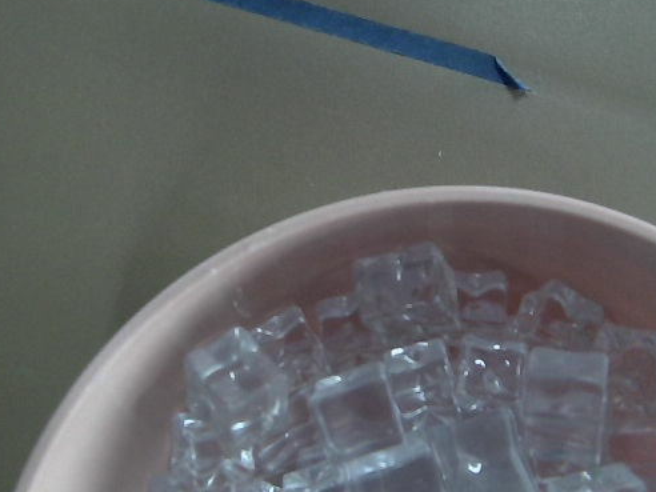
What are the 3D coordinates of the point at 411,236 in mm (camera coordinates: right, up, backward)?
(22, 2, -159)

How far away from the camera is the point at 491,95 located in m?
0.236

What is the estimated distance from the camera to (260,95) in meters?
0.241

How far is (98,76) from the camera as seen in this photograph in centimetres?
24.5

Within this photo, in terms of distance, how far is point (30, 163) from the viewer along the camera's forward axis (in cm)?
24.4

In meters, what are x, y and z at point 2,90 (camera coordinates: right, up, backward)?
(-0.128, 0.061, -0.246)

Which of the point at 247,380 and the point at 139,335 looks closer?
the point at 139,335

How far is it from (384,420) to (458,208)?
68 mm

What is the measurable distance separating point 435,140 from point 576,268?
0.093 metres

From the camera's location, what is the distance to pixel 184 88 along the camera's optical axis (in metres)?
0.242

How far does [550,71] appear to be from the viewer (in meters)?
0.235

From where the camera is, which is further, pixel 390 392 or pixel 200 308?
pixel 390 392

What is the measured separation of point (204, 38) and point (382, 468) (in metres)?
0.174

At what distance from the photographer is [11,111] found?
24.5 cm

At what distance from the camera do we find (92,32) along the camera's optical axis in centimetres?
24.6

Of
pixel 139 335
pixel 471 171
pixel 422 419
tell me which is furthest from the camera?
pixel 471 171

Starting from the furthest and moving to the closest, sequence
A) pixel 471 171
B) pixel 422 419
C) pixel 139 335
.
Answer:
pixel 471 171 → pixel 422 419 → pixel 139 335

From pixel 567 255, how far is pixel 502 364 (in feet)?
0.124

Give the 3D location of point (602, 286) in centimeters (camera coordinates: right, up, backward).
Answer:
(7.3, -1.1, -16.2)

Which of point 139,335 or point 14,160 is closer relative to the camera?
point 139,335

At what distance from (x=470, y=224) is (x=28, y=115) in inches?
7.30

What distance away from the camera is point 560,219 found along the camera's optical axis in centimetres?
13.4
